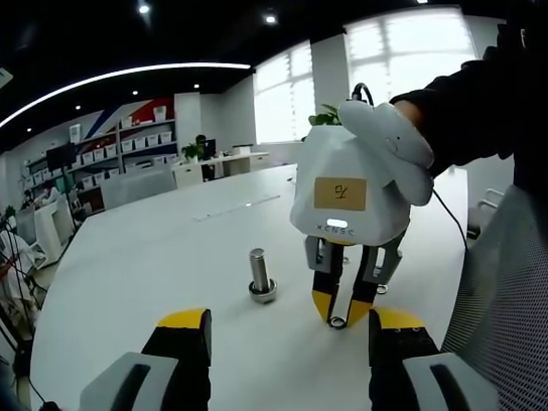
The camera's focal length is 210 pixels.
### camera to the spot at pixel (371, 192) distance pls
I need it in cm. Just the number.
9.0

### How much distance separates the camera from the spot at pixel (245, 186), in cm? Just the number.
94.3

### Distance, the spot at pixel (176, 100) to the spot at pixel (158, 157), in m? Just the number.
1.642

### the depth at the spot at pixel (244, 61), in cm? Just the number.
408.8

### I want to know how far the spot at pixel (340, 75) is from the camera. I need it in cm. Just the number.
261.5

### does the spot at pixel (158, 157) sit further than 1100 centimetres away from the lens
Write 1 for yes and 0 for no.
0

